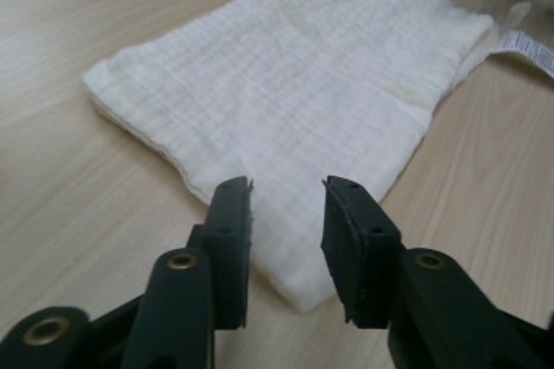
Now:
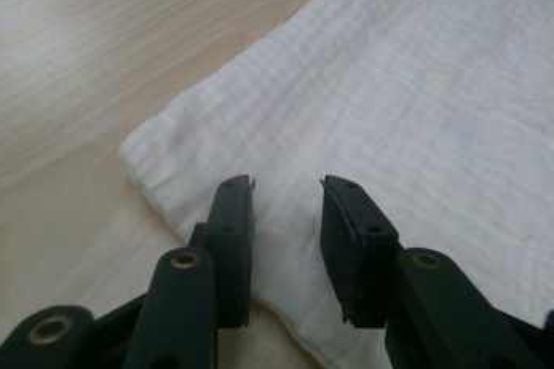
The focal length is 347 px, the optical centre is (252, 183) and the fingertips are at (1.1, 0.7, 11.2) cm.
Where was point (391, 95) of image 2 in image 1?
[290, 61]
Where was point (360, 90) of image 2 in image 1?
[268, 52]
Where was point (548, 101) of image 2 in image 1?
[399, 75]
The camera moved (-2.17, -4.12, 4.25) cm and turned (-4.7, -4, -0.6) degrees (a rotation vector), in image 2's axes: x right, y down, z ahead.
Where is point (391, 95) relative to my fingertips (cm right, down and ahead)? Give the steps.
Same point in image 1: (290, 61)
Lens distortion: small
With the camera's turn undone = (290, 61) rotated by (4.7, 4, 0.6) degrees = (318, 27)
Disparity in x = 318 − 391 = -73 px
Pixels from centre = 318 − 252 = 66 px
Depth = (focal length × move right − pixels from centre × move ahead) ÷ disparity = (347 × (-2.17) − 66 × 4.25) ÷ (-73) = (-752.99 − 280.5) ÷ (-73) = -1033.49 ÷ (-73) = 14.2 cm
Right of the camera = (x − centre x) × depth ÷ focal length = (391 − 252) × 14.2 ÷ 347 = 5.7 cm
Down from the camera = (y − centre y) × depth ÷ focal length = (95 − 183) × 14.2 ÷ 347 = -3.6 cm
Offset = (right, down, depth) − fingertips = (5.7, -3.6, 14.2) − (1.1, 0.7, 11.2) = (4.6, -4.3, 3.0) cm
Between the fingers? no
